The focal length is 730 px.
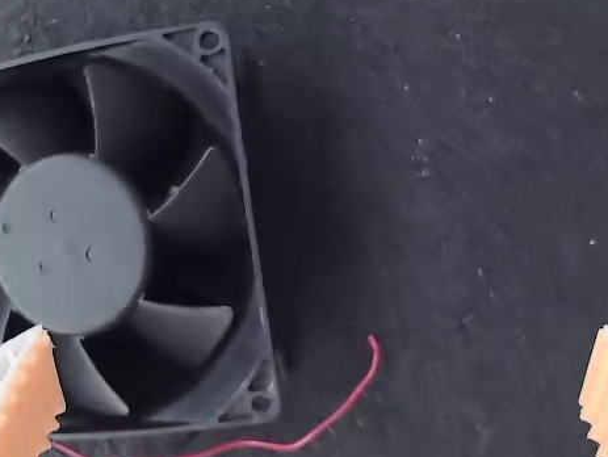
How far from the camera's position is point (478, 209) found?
0.628 ft

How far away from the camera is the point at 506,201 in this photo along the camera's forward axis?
7.53 inches

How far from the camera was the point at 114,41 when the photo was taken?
0.519 ft

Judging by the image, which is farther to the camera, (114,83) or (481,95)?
(481,95)

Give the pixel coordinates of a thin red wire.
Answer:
[285, 445]

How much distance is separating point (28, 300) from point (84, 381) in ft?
0.080

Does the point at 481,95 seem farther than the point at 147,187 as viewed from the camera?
Yes

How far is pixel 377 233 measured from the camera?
0.192 m

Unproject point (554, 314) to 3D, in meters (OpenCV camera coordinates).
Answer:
(0.070, 0.024, 0.192)

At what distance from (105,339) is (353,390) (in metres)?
0.069

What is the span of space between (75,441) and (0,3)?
132 mm

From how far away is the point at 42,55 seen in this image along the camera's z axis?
0.524 feet

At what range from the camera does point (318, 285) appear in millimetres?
192

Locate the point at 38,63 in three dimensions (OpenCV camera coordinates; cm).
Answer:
(-6.5, -4.1, 16.3)

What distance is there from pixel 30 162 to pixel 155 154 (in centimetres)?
3.2

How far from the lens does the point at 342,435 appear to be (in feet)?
0.637

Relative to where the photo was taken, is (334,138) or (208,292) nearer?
(208,292)

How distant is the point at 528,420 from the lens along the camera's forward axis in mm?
193
